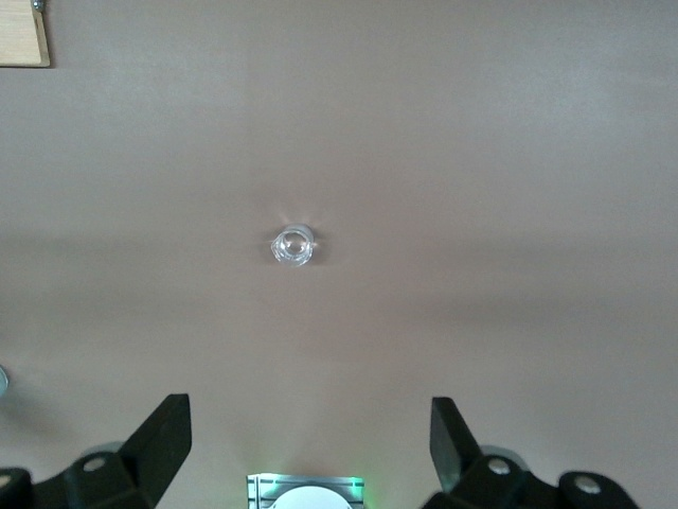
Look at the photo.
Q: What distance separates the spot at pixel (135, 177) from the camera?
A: Around 55.5 cm
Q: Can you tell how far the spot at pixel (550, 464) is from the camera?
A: Around 67.9 cm
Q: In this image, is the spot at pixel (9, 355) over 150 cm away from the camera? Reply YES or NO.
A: NO
